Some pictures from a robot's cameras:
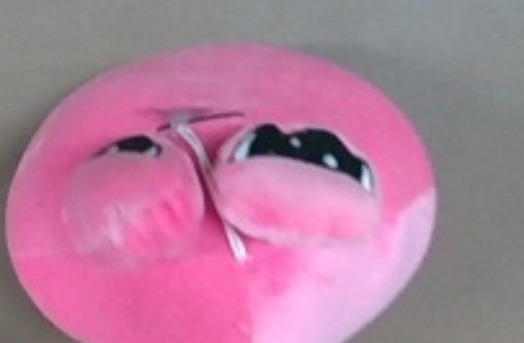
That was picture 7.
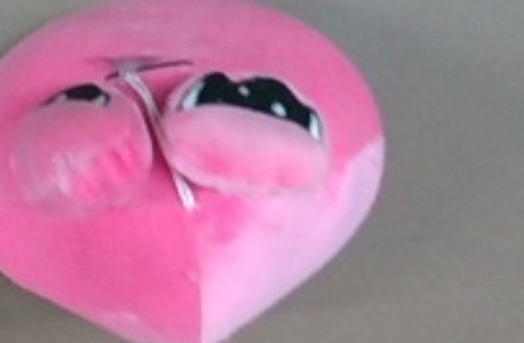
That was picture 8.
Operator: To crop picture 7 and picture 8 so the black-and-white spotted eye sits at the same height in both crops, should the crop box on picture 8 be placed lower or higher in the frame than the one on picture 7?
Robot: higher
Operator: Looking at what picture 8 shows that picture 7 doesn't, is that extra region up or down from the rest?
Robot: down
